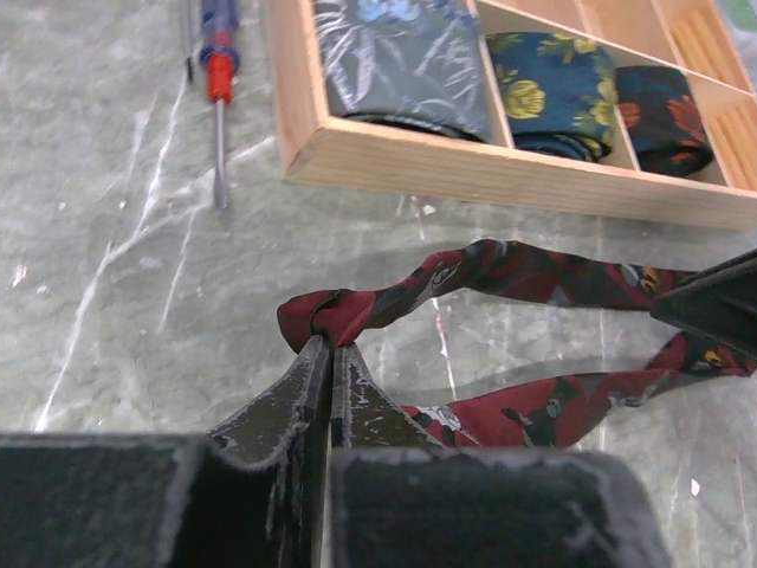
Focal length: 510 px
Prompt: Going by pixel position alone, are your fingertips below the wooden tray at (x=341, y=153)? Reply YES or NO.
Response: YES

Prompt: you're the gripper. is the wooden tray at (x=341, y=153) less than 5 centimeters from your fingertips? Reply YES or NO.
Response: NO

